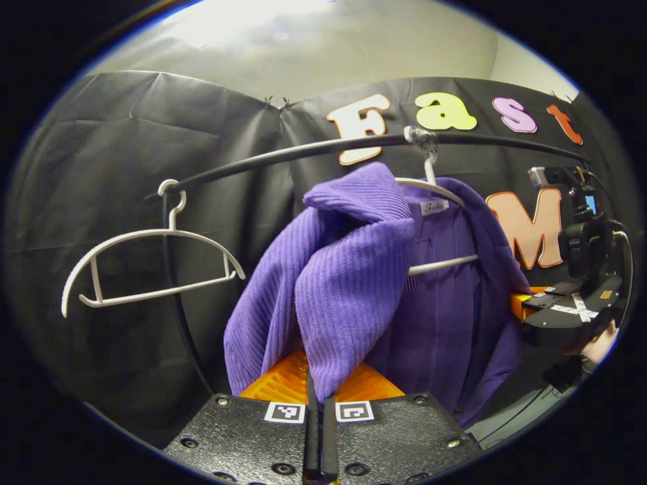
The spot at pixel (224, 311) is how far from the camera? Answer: around 53.5 cm
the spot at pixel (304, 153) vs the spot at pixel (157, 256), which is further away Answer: the spot at pixel (157, 256)
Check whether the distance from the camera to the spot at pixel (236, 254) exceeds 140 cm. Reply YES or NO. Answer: NO
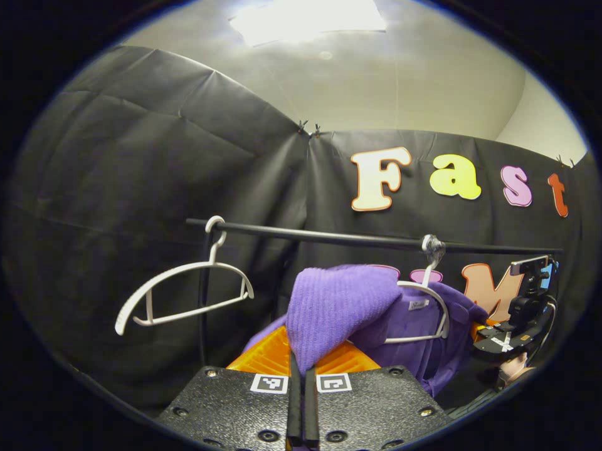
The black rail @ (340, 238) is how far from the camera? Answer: around 28.2 cm
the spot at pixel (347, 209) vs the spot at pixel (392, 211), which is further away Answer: the spot at pixel (347, 209)
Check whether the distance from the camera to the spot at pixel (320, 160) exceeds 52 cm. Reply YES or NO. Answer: YES
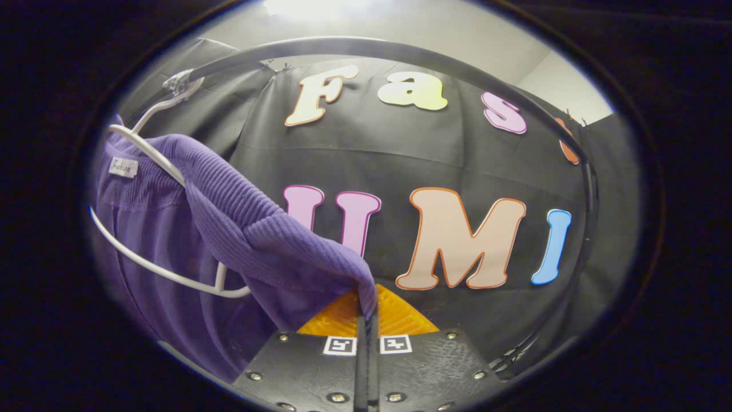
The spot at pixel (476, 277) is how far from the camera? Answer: around 42.3 cm
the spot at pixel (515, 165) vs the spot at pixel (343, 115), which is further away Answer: the spot at pixel (343, 115)
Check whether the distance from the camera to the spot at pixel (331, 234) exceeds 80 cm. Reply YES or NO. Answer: NO
